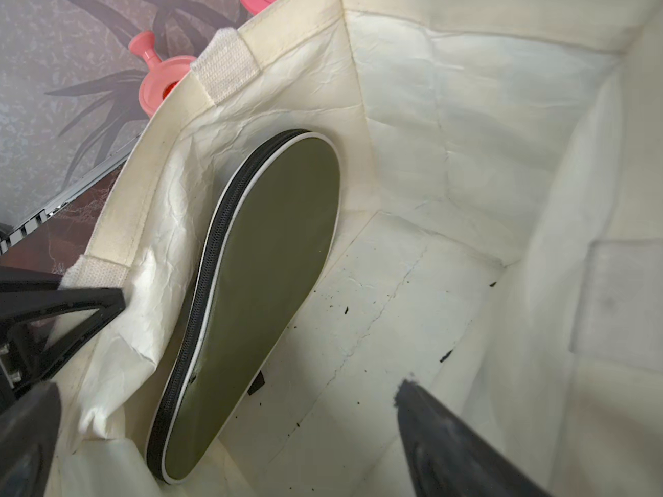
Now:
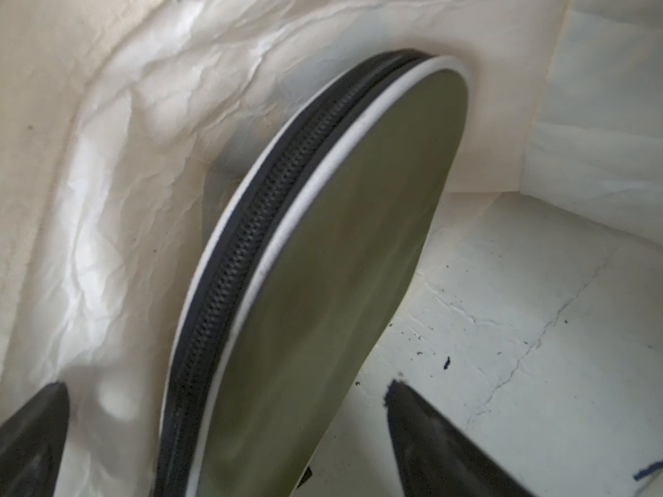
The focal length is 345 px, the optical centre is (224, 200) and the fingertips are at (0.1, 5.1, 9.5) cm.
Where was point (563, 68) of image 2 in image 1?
[375, 141]
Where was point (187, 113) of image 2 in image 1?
[210, 146]
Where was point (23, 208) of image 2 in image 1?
[155, 169]
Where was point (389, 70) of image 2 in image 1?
[289, 136]
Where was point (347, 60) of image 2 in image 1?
[276, 131]
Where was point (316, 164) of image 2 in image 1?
[255, 172]
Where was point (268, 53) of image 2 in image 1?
[244, 126]
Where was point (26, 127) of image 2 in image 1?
[162, 141]
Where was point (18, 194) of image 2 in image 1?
[154, 163]
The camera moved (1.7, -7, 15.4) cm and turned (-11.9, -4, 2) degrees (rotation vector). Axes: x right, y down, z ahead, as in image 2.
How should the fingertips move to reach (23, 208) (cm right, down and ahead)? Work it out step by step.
Match in image 1: (155, 169)
Lens distortion: small
With the camera's turn undone = (155, 169) rotated by (11.9, 4, -2) degrees = (175, 97)
Disparity in x = 175 − 23 = 152 px
Pixels from centre = 175 − 224 = -49 px
Depth = (focal length × move right − pixels from centre × move ahead) / disparity = (345 × 1.7 − (-49) × 15.4) / 152 = (586.5 − (-754.6)) / 152 = 1341.1 / 152 = 8.8 cm
Right of the camera = (x − centre x) × depth / focal length = (23 − 224) × 8.8 / 345 = -5.1 cm
Down from the camera = (y − centre y) × depth / focal length = (208 − 200) × 8.8 / 345 = 0.2 cm
Offset = (right, down, depth) − fingertips = (-5.1, 0.2, 8.8) − (0.1, 5.1, 9.5) = (-5.2, -4.9, -0.7) cm
Between the fingers? no
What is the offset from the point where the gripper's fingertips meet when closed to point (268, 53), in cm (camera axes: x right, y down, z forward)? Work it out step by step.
Match in image 1: (244, 126)
Lens distortion: small
With the camera's turn undone = (244, 126) rotated by (11.9, 4, -2) degrees = (267, 44)
Disparity in y = 44 − 53 = -9 px, too small to triangulate
Depth ≈ 10.1 cm
Right of the camera ≈ 1.3 cm
Down from the camera ≈ -4.0 cm
Offset = (right, down, depth) − fingertips = (1.3, -4.0, 10.1) − (0.1, 5.1, 9.5) = (1.2, -9.1, 0.6) cm
Between the fingers? no
